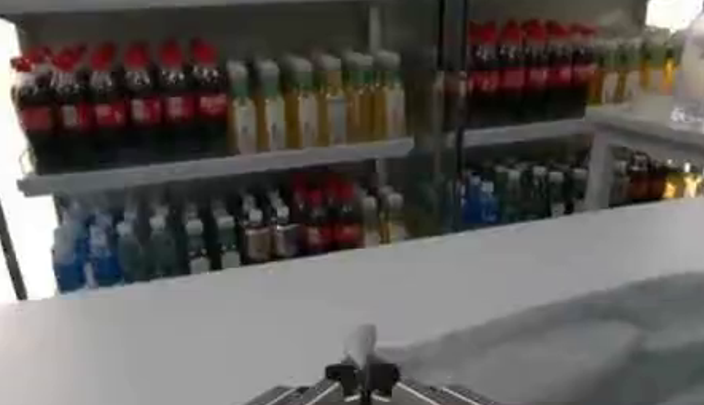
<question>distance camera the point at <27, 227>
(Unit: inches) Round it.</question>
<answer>64 inches</answer>
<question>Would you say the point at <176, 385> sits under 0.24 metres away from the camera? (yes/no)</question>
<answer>No</answer>
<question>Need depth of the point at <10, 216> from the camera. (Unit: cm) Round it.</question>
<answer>160 centimetres</answer>
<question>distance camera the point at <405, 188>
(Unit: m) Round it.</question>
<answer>1.41 metres</answer>
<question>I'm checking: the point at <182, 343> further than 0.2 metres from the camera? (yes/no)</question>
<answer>Yes</answer>
